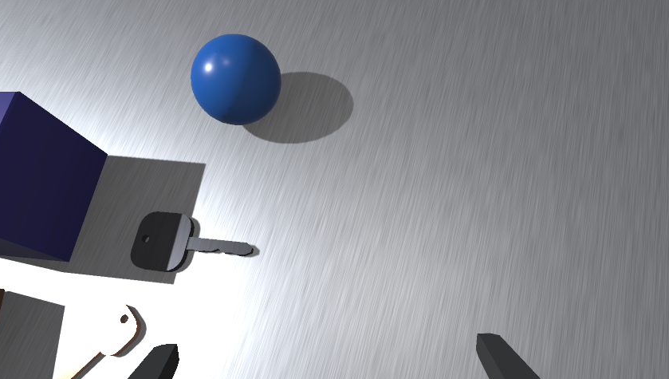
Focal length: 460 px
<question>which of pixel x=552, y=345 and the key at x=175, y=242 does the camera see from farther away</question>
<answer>The key at x=175, y=242</answer>
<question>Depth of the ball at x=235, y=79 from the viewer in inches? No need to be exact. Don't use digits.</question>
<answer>Eight inches</answer>
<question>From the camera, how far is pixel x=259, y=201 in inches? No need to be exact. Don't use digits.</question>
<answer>Nine inches</answer>
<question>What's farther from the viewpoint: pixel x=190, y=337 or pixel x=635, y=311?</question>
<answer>Pixel x=190, y=337</answer>
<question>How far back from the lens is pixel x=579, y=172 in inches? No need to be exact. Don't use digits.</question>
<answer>Eight inches</answer>
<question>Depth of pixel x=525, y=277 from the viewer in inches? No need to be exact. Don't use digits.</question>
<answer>Seven inches</answer>
